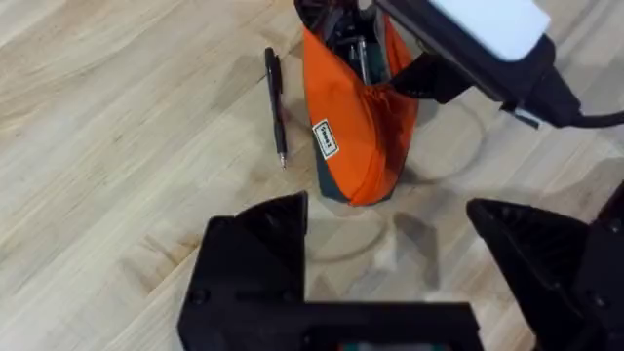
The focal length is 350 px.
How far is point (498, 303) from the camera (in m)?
0.37
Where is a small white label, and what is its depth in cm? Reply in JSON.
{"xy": [322, 130], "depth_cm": 35.5}
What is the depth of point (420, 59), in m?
0.31
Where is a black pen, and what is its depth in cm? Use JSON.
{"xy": [271, 58], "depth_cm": 40.5}
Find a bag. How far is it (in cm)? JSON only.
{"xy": [363, 115], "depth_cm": 31.9}
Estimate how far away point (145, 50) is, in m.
0.41
